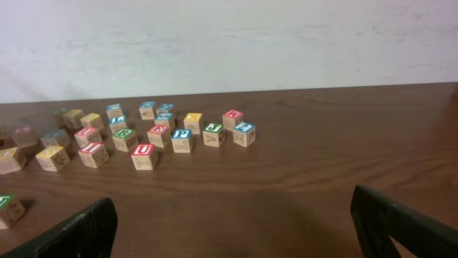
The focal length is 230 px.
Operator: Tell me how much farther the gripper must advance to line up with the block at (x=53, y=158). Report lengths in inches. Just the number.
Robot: 9.7
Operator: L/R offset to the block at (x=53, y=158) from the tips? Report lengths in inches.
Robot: 11.2 to the left
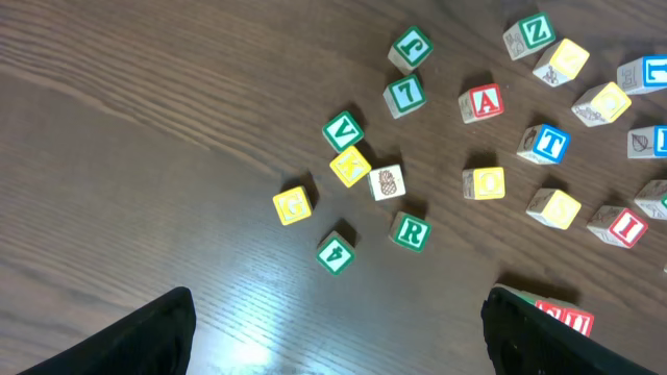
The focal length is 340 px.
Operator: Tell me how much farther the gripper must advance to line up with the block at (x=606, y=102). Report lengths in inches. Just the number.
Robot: 10.3
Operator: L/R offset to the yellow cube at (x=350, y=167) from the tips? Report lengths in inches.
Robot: 0.6 to the right
